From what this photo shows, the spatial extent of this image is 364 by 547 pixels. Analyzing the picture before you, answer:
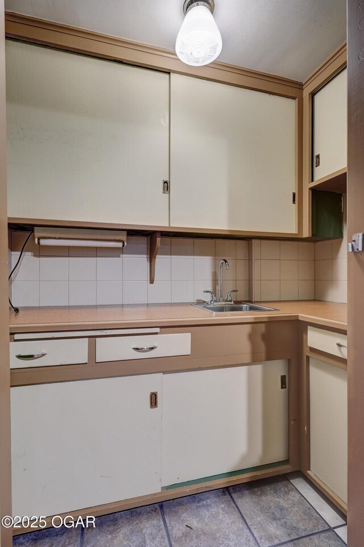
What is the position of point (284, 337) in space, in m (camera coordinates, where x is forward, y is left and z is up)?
(1.48, -0.55, -0.34)

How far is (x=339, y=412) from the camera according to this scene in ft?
4.15

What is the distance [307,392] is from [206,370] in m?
0.57

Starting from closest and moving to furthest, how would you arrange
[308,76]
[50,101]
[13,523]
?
1. [13,523]
2. [50,101]
3. [308,76]

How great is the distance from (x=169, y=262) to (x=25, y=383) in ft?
3.39

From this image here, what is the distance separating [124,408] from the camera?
1.24 metres

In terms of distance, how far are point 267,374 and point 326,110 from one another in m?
1.57

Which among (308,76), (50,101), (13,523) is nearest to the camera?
(13,523)

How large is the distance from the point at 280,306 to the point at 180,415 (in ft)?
2.90

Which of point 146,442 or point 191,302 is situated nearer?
point 146,442

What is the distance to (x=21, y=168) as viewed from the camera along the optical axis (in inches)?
53.3

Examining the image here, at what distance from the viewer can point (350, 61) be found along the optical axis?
0.82m

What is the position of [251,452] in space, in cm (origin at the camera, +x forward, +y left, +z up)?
(143, -36, -93)

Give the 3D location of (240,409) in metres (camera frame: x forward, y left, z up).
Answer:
(1.41, -0.30, -0.70)

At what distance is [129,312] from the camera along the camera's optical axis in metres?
1.46

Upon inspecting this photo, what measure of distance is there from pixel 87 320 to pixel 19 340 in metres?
0.27

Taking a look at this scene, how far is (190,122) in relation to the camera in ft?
5.16

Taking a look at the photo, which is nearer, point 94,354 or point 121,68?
point 94,354

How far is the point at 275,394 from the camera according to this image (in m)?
1.47

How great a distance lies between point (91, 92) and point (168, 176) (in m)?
0.57

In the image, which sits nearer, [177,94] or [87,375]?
[87,375]

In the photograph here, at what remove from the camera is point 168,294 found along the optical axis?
1.83 m

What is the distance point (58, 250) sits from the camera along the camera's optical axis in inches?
64.3
